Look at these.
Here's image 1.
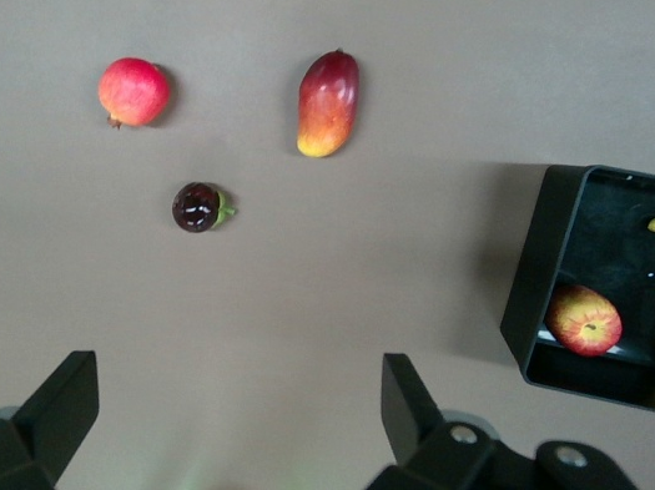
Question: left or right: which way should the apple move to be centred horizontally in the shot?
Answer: left

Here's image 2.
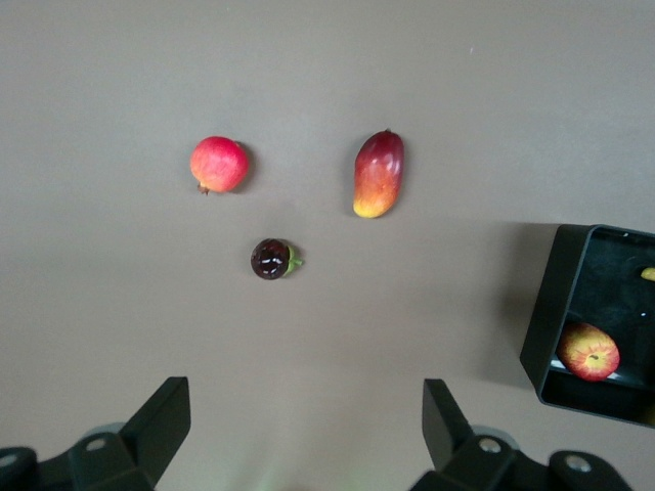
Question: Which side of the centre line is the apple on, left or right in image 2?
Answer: right

